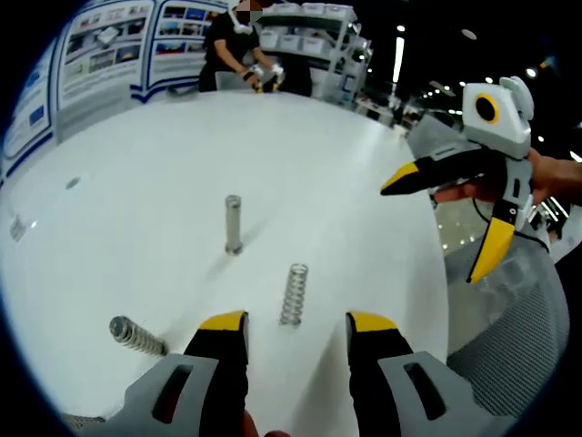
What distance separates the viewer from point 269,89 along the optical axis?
1139 millimetres

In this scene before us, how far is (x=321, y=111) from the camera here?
2.866ft

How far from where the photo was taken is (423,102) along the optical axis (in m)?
3.93

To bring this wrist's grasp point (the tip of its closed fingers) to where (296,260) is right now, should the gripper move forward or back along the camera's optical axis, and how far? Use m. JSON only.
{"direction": "forward", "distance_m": 0.065}

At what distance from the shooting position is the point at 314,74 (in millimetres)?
1804

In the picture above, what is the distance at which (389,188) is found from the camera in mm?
177

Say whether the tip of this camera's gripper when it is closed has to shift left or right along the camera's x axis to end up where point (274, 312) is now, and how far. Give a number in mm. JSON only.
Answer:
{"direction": "left", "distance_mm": 19}

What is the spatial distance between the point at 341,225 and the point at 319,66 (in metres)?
2.71

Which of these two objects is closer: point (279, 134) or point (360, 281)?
point (360, 281)

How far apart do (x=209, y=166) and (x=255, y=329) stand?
0.24 m

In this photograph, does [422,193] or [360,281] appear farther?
[422,193]

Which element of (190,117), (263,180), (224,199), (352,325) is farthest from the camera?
(190,117)

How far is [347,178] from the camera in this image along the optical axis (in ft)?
1.09

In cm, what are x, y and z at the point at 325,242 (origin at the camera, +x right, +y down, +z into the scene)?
(3.3, 2.1, 20.5)

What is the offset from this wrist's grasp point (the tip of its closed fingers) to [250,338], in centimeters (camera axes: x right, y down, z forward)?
(-3.5, 2.4, 0.4)

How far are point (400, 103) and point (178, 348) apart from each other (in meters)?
6.14

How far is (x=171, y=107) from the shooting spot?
53.6cm

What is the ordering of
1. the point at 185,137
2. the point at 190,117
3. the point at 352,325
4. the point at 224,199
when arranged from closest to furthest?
the point at 352,325 → the point at 224,199 → the point at 185,137 → the point at 190,117

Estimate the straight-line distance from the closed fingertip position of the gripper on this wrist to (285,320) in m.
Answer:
0.03

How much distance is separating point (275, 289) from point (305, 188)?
6.49 inches

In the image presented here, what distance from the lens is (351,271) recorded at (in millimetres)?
184

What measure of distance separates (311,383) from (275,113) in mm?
728

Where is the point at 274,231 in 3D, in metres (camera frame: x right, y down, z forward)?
(-0.021, 0.009, 0.201)

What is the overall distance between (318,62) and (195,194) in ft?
8.56

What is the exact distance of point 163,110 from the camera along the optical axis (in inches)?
19.81

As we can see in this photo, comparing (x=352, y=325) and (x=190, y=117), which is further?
(x=190, y=117)

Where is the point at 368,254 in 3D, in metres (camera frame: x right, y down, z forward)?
(0.085, 0.036, 0.206)
